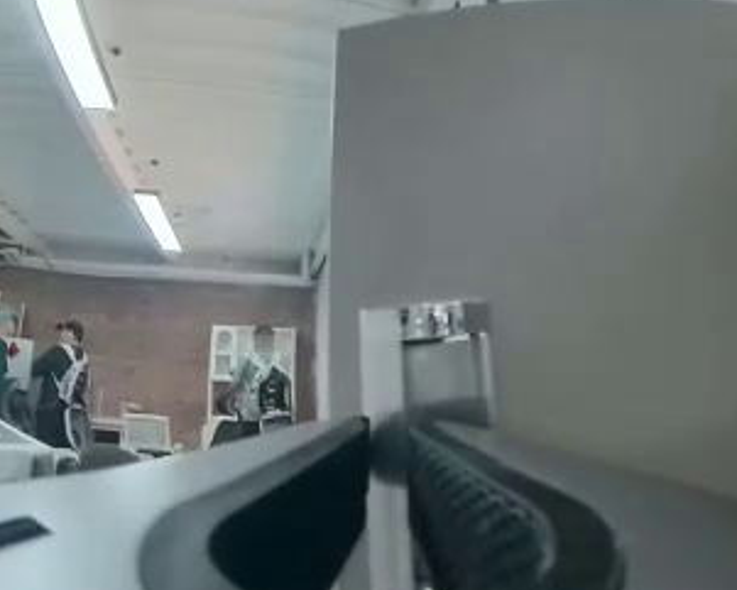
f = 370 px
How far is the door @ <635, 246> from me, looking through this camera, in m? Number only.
0.105
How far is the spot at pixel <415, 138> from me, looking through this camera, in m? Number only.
0.127
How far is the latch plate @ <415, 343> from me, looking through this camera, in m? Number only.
0.121
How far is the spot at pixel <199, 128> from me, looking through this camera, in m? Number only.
2.322
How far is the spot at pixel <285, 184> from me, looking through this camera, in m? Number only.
3.092
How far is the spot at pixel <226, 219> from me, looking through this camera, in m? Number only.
3.665
